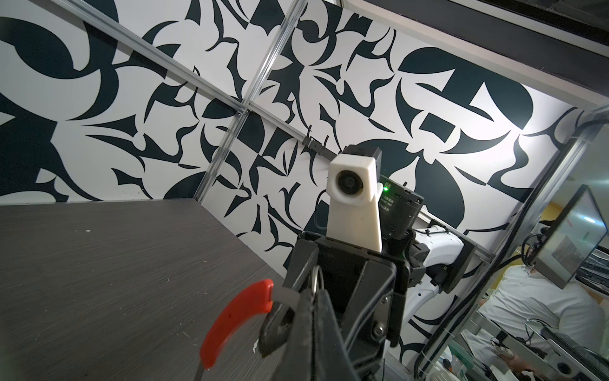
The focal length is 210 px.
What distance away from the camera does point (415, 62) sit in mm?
751

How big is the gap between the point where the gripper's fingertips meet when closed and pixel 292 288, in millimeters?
53

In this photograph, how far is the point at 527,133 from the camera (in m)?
0.650

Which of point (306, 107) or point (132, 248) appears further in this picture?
point (306, 107)

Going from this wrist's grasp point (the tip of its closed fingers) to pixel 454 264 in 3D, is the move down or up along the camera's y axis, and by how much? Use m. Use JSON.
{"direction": "down", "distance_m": 0.098}

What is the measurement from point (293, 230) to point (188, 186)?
1.555ft

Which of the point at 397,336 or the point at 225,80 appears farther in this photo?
the point at 225,80

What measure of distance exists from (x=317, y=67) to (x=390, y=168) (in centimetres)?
47.0

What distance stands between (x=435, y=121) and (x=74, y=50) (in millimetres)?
953

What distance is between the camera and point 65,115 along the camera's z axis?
1.560 feet

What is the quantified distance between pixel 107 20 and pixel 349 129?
682 millimetres

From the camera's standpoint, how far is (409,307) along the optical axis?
1.426 ft

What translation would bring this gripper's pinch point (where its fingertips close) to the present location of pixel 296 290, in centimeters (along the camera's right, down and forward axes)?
(-1.0, 1.8, 5.2)

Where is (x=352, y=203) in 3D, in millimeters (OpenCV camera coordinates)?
(31, 15, 165)

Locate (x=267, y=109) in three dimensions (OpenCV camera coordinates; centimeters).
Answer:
(-18.9, -28.7, 89.8)

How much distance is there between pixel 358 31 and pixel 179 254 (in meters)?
0.933

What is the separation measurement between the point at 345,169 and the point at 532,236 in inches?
22.72

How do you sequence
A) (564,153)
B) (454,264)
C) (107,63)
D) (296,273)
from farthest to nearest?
(564,153)
(107,63)
(454,264)
(296,273)

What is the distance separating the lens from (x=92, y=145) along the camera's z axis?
543 millimetres

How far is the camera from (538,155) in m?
0.640

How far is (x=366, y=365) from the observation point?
0.140 m

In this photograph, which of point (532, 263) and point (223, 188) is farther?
point (223, 188)

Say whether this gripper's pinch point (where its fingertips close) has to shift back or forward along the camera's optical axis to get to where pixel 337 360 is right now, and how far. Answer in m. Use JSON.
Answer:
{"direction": "back", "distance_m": 0.034}

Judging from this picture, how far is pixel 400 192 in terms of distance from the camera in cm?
23.4

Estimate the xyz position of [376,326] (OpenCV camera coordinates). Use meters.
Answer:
(0.047, 0.099, 0.156)

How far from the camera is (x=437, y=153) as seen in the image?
2.348ft

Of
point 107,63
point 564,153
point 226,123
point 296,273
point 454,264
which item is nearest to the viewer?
point 296,273
